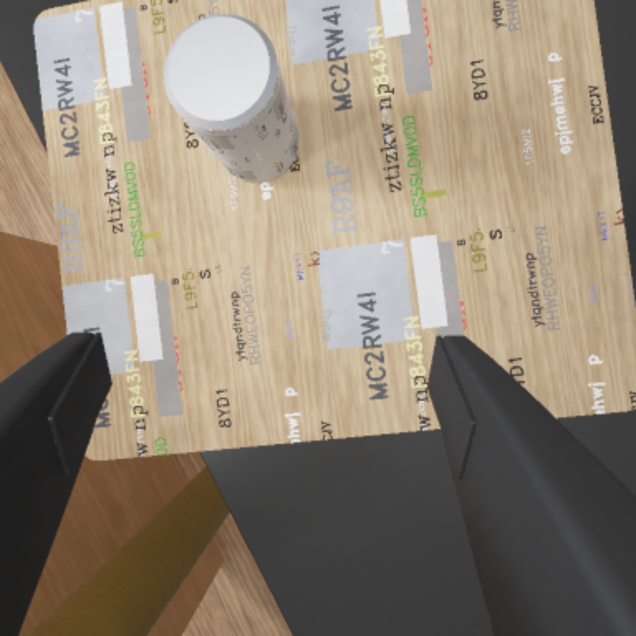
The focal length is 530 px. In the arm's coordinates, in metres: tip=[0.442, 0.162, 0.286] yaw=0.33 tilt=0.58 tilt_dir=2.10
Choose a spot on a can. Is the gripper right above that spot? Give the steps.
Can: pixel (234, 96)
Going straight down, the gripper lands at: (332, 333)
Error right in the picture ~ -0.051 m
Error up in the picture ~ 0.133 m
Picture right, in the arm's axes = (cos(yaw), sin(yaw)) = (cos(0.33), sin(0.33)) = (0.946, 0.324)
Picture up, in the arm's axes = (-sin(yaw), cos(yaw)) = (-0.324, 0.946)
Move = error right * picture right + error up * picture up = -0.051 * (0.946, 0.324) + 0.133 * (-0.324, 0.946) = (-0.091, 0.109) m
Target = tip + move = (0.442, 0.162) + (-0.091, 0.109) = (0.351, 0.271) m
Length of the move = sqrt((-0.091)**2 + 0.109**2) = 0.142 m
Lined up (within 0.02 m)? 0.142 >= 0.02, so no
